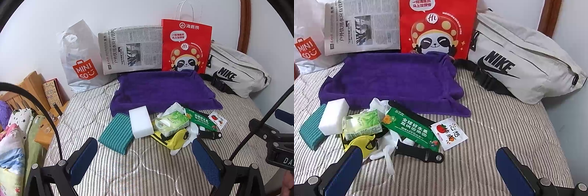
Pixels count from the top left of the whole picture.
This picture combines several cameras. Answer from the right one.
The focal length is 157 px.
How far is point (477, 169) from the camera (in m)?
0.273
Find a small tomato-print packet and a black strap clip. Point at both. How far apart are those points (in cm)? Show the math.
Small tomato-print packet: pixel (449, 134), depth ≈ 32.3 cm
Black strap clip: pixel (418, 153), depth ≈ 28.8 cm
Offset in the image plane ≈ 6.9 cm
Depth offset = 32.3 − 28.8 = 3.5 cm
Distance = √(offset in the image plane² + depth offset²) = √(6.9² + 3.5²) = 7.7 cm
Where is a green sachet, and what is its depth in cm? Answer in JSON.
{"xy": [412, 126], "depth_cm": 31.6}
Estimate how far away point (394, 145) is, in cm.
28.7
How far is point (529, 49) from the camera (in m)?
0.345
